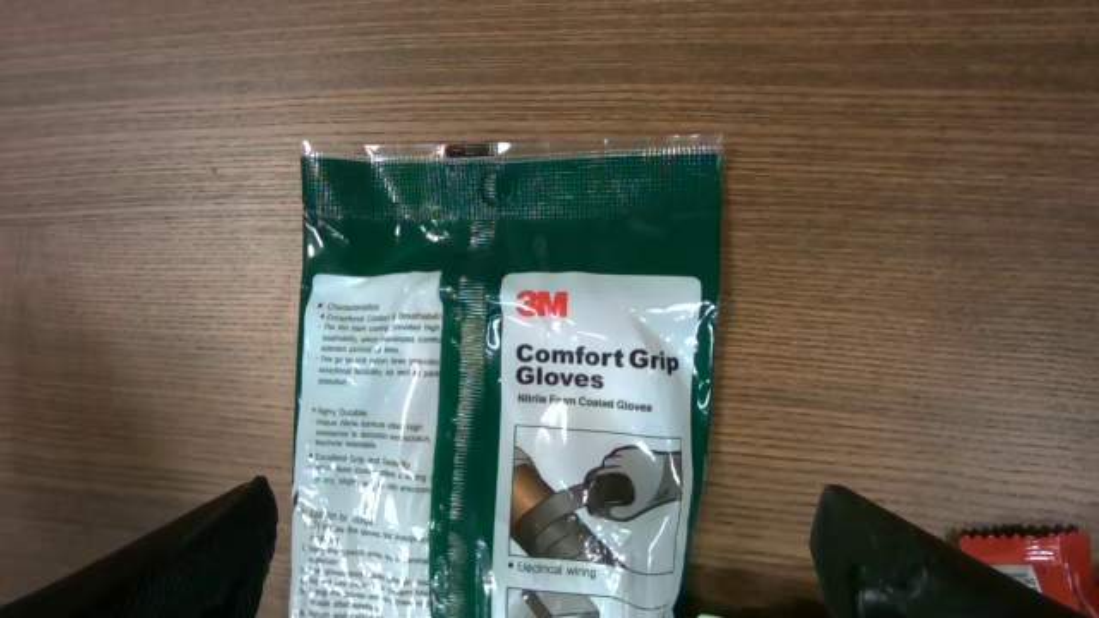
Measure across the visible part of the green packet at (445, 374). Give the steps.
True span ≈ 13.7 cm
Edge pixels: (299, 371), (711, 381)
Span in the image = √((711 - 299)² + (381 - 371)²) = 412 px
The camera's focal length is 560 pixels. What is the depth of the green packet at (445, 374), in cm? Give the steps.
Depth = focal length · true span / span in the image = 560 · 13.7 / 412 = 18.6 cm
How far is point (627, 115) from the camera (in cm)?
18.5
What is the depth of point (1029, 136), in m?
0.165
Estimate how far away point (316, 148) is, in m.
0.201
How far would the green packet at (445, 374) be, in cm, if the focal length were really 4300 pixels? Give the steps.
Depth = focal length · true span / span in the image = 4300 · 13.7 / 412 = 143.0 cm
